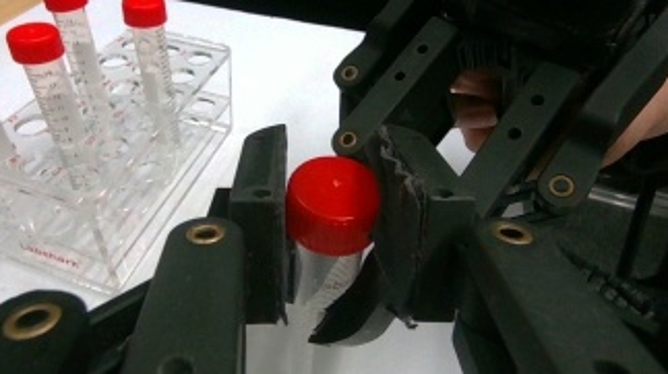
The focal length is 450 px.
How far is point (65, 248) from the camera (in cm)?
23.1
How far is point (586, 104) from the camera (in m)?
0.103
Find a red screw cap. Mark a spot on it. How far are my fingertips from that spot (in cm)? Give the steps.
Where the fingertips would meet: pixel (330, 175), depth ~ 11.2 cm
Red screw cap: pixel (32, 40), depth ~ 18.6 cm
Ahead = object depth - fingertip depth = 18.6 - 11.2 = 7.4 cm
Right of the fingertips ~ -11.7 cm
Down from the fingertips ~ -5.2 cm
Distance = sqrt(ahead**2 + right**2 + down**2) = sqrt(7.4**2 + (-11.7)**2 + (-5.2)**2) = 14.8 cm
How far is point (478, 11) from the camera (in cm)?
12.4
